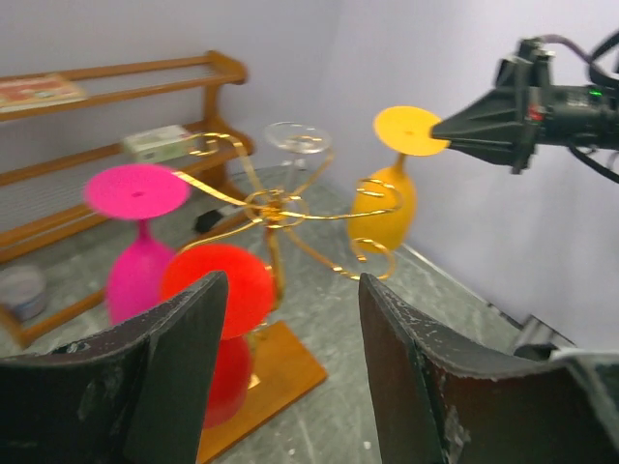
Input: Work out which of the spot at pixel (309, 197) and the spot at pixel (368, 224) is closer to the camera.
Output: the spot at pixel (368, 224)
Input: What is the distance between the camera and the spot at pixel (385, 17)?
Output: 81.2 cm
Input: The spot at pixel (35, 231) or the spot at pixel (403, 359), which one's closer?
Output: the spot at pixel (403, 359)
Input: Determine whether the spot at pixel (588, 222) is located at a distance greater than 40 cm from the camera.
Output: yes
